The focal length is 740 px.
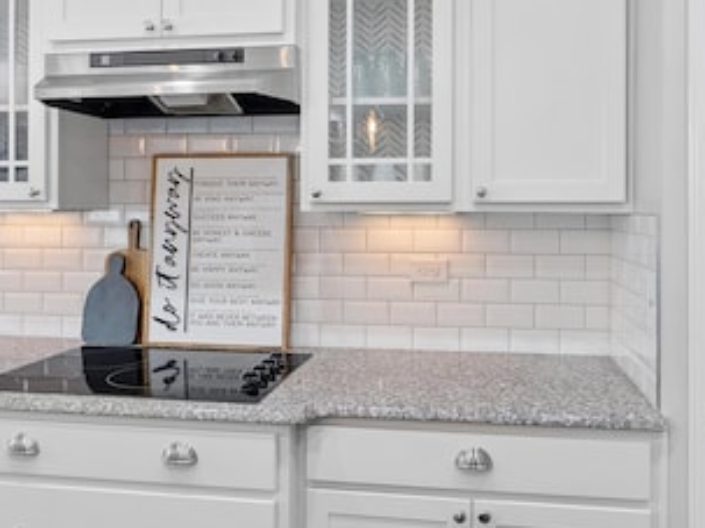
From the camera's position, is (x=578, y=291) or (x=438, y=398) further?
(x=578, y=291)

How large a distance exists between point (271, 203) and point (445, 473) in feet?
3.43

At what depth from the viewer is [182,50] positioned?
2.00 meters

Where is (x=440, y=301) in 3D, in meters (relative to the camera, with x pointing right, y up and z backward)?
(0.28, -0.11, -2.34)

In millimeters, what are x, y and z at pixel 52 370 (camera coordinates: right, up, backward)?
(-835, -294, -2103)

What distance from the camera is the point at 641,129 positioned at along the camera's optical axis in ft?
6.02

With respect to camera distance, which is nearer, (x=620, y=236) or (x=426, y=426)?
(x=426, y=426)

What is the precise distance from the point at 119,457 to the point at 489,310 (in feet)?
3.77

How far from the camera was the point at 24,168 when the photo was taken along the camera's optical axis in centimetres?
220

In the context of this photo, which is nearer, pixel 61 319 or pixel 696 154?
pixel 696 154

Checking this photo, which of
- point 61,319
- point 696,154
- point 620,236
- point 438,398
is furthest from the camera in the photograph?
point 61,319

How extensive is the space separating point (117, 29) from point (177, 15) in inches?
7.1

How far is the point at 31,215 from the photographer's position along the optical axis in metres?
2.54

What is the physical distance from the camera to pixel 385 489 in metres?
1.78

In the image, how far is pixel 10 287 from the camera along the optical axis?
2579 mm

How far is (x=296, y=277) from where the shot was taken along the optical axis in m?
2.41

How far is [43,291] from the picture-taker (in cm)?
256

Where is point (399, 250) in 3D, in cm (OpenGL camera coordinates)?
(15, 5, -234)

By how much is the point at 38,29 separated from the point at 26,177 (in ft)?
1.43

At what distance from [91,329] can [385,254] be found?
0.99m

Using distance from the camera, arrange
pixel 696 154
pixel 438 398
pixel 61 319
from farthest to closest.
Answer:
pixel 61 319, pixel 438 398, pixel 696 154

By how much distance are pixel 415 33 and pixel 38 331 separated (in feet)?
5.33

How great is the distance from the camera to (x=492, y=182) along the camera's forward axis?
6.42 ft
